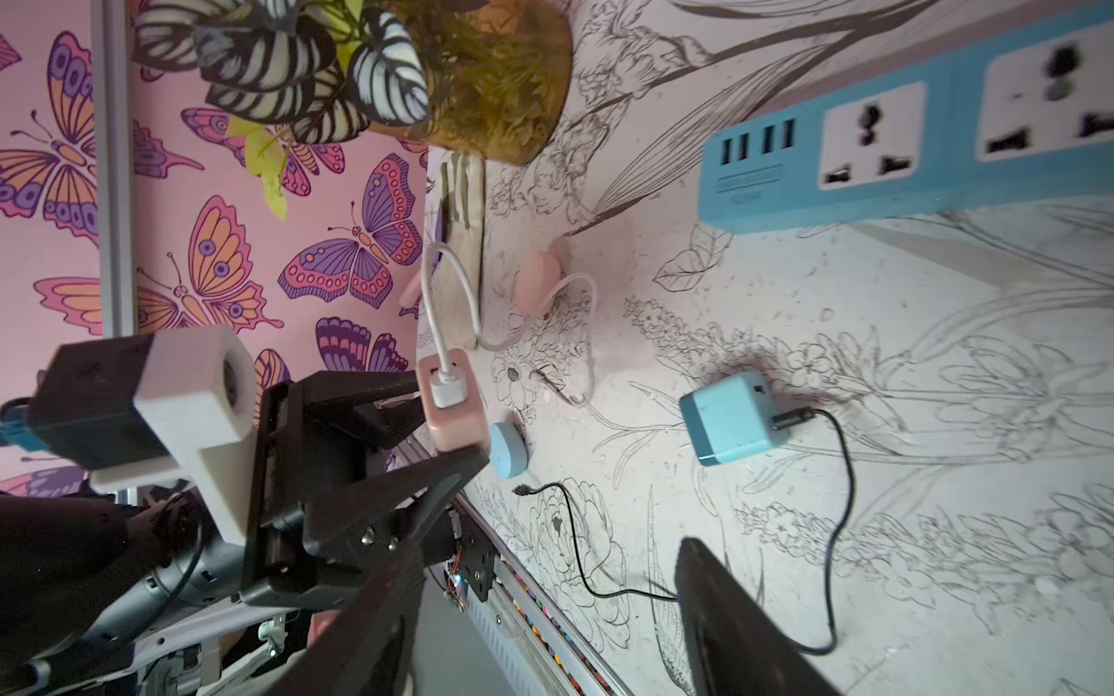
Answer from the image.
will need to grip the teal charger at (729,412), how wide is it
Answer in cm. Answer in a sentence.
The width across the teal charger at (729,412) works out to 4.8 centimetres.
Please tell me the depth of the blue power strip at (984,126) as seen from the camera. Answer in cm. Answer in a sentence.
Relative to the camera, the blue power strip at (984,126) sits at a depth of 13.9 centimetres.
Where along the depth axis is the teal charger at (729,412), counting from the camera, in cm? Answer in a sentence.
In camera coordinates, the teal charger at (729,412) has a depth of 21.8 centimetres.
